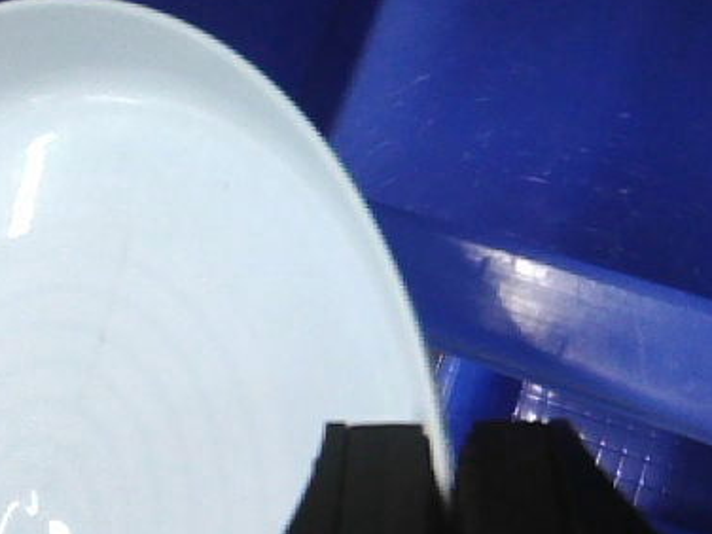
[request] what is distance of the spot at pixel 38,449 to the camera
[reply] 163 millimeters
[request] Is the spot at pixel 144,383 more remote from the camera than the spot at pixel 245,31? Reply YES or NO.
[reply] NO
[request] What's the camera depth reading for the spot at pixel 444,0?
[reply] 426 millimeters
